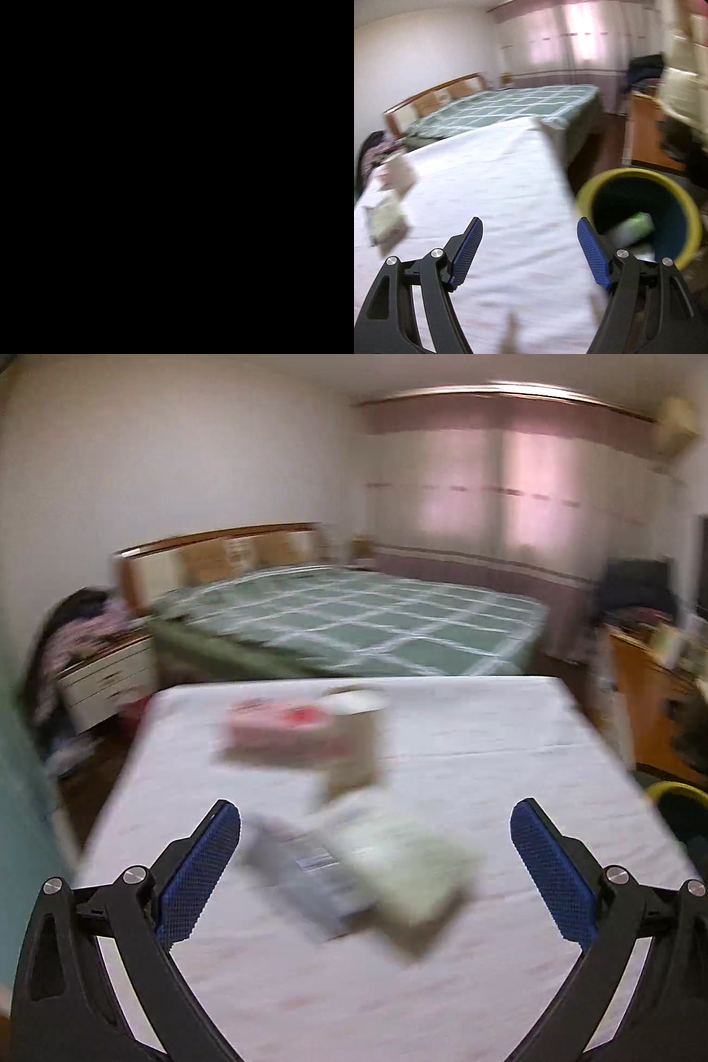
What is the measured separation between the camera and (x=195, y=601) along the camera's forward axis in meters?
1.738

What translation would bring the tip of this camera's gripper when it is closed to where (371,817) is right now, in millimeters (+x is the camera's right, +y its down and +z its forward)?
(7, 49, 124)

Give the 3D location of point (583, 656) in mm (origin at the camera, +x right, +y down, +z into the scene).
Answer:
(1982, -461, 2380)

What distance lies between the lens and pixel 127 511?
152.7 centimetres

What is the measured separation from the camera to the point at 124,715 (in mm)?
1502

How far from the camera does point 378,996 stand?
15.4cm

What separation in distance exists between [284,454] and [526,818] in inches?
127.64

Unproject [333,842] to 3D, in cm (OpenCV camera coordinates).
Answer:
(-1.5, 9.9, 23.4)

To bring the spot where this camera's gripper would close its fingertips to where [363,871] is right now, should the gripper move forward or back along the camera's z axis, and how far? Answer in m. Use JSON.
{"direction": "forward", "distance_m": 0.083}

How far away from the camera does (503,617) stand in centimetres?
153.7

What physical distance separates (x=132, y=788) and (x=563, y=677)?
9.080 ft

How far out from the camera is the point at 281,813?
0.296 metres

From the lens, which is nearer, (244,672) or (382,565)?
(244,672)

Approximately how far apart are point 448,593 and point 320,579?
961mm

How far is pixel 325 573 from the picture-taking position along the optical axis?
258.1 cm

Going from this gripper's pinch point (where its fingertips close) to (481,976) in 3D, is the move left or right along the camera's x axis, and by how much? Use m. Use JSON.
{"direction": "right", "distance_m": 0.077}

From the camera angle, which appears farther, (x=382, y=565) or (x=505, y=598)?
(x=382, y=565)

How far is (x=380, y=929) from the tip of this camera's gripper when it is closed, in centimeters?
13.9

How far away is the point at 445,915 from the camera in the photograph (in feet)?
0.674

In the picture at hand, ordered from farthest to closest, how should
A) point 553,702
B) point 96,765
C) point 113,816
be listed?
point 96,765, point 553,702, point 113,816

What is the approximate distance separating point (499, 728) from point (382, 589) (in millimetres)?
1878

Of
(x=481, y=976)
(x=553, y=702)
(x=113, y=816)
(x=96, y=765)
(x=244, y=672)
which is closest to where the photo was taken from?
(x=481, y=976)

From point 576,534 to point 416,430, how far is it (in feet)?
6.070

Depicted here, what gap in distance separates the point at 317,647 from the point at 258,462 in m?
2.197

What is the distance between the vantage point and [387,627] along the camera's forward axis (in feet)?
4.438

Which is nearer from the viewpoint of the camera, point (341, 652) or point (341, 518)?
point (341, 652)

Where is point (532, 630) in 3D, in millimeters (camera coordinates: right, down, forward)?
(857, -383, 1426)
